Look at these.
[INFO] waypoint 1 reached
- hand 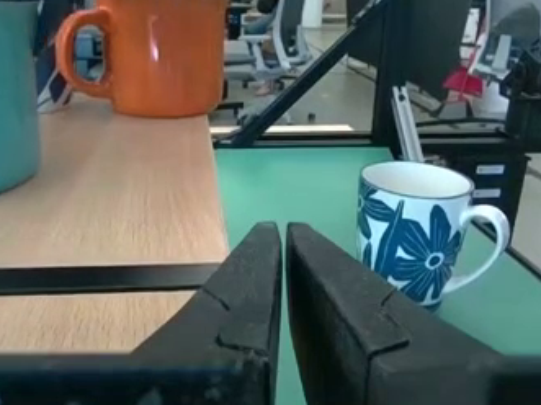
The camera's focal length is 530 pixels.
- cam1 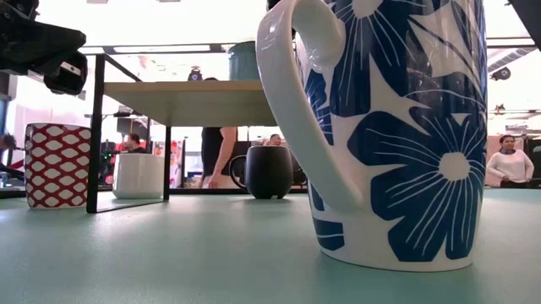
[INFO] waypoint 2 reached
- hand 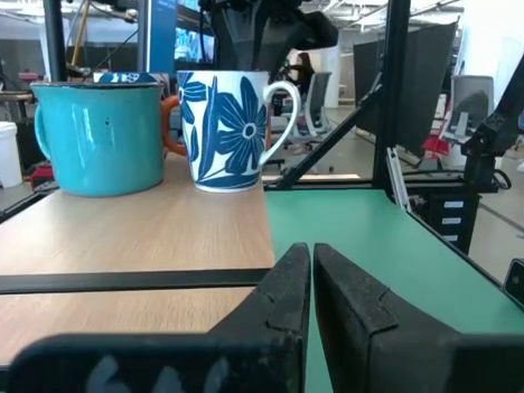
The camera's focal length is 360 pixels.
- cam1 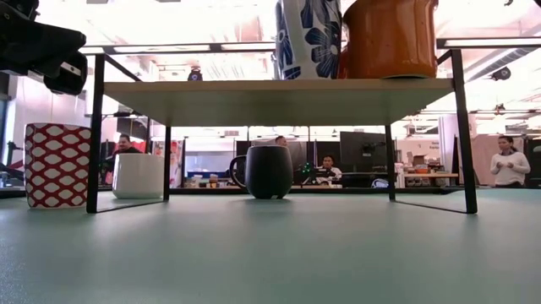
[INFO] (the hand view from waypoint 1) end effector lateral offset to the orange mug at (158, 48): left by 70 mm
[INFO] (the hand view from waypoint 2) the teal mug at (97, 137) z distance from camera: 302 mm
